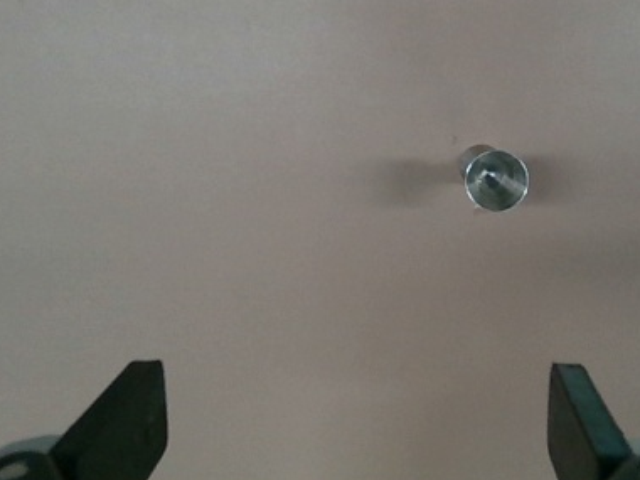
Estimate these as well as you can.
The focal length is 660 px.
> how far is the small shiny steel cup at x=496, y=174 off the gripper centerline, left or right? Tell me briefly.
Close to 86mm to the right.
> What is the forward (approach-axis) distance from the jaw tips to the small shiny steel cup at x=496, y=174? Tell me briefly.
348mm or so.
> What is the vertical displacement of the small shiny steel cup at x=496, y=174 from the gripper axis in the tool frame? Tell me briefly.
About 17mm up.
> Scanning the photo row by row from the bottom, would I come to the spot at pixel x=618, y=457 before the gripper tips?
Yes.
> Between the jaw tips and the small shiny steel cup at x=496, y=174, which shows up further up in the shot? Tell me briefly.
In the shot, the small shiny steel cup at x=496, y=174 appears further up.
